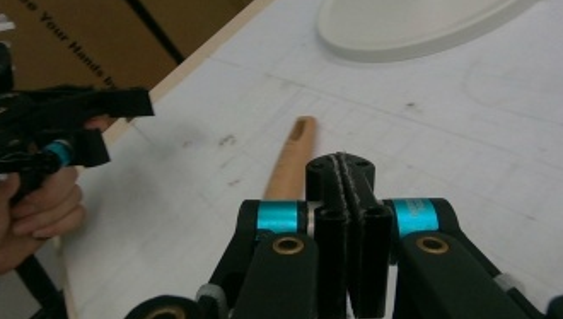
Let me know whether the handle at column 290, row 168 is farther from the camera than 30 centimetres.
nope
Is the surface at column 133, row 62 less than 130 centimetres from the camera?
nope
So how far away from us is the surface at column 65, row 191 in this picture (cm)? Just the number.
29
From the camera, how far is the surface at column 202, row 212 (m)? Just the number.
0.27
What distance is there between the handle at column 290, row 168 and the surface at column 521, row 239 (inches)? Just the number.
5
